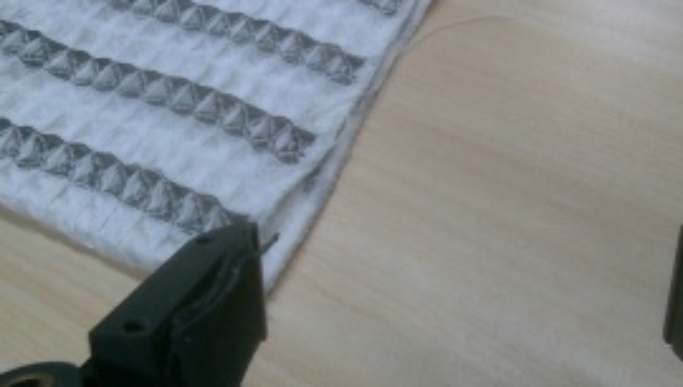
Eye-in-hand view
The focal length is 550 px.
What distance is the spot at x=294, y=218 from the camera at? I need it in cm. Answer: 15.9 centimeters
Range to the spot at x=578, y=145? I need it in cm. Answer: 15.9 centimeters
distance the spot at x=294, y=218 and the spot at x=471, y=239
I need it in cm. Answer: 5.0 centimeters
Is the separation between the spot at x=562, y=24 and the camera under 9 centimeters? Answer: no
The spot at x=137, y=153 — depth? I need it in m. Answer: 0.181 meters
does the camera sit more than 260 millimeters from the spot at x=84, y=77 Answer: no
